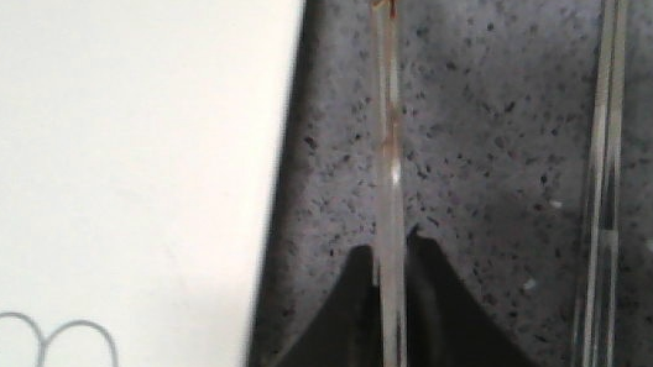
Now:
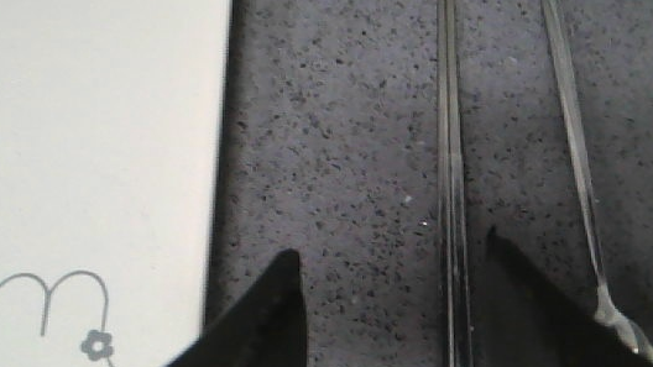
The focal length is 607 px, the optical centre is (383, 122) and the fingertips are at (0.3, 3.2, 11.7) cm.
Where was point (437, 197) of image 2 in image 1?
[574, 289]
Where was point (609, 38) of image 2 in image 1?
out of view
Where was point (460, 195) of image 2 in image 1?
[610, 296]
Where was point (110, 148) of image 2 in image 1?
[131, 154]
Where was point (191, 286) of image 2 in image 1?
out of view
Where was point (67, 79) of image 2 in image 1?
[80, 49]
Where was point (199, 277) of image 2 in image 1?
[239, 355]
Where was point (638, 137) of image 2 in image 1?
out of view
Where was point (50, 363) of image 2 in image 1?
out of view
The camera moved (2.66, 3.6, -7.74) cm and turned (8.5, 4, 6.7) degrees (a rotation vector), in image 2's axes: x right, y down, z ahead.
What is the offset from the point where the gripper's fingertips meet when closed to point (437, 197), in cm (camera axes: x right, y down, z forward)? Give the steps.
Same point in image 1: (574, 289)
Lens distortion: small
Without the rotation = (574, 289) rotated by (-8.5, -4, -6.7) degrees = (561, 364)
Parallax in y = 364 - 197 = 167 px
Pixels from centre = 364 - 122 = 242 px
Depth = (focal length * move down - pixels from centre * move ahead) / parallax = (607 * 3.6 - 242 * (-7.74)) / 167 = (2185.2 - (-1873.08)) / 167 = 4058.28 / 167 = 24.3 cm
Right of the camera = (x - centre x) * depth / focal length = (437 - 383) * 24.3 / 607 = 2.2 cm
Down from the camera = (y - centre y) * depth / focal length = (197 - 122) * 24.3 / 607 = 3.0 cm
From the fingertips = (right, down, depth) - fingertips = (2.2, 3.0, 24.3) - (0.3, 3.2, 11.7) = (1.9, -0.2, 12.6) cm
Between the fingers? no
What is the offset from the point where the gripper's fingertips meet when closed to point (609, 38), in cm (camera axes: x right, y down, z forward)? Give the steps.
Same point in image 1: out of view, so can't triangulate
Estimated depth ≈ 27.0 cm
Right of the camera = (x - centre x) * depth / focal length = (609 - 383) * 27.0 / 607 = 10.1 cm
Down from the camera = (y - centre y) * depth / focal length = (38 - 122) * 27.0 / 607 = -3.7 cm
From the fingertips = (right, down, depth) - fingertips = (10.1, -3.7, 27.0) - (0.3, 3.2, 11.7) = (9.8, -6.9, 15.3) cm
Between the fingers? no
